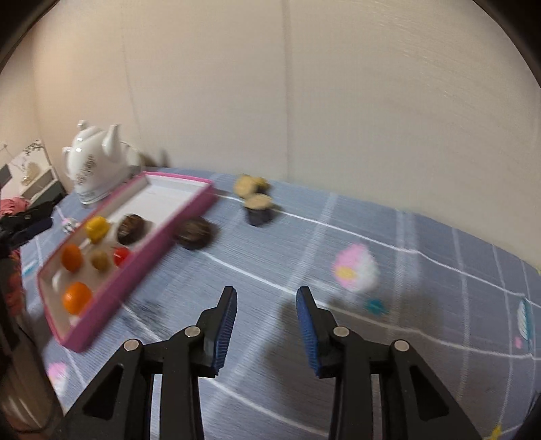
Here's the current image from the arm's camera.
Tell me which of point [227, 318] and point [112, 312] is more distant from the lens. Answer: Point [112, 312].
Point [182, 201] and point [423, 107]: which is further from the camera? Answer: Point [182, 201].
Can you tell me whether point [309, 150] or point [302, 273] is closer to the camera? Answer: Point [302, 273].
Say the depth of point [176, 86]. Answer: About 11.5 inches.
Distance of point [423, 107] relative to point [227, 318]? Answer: About 11.9 inches.
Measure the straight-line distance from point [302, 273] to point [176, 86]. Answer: About 15.4 inches.
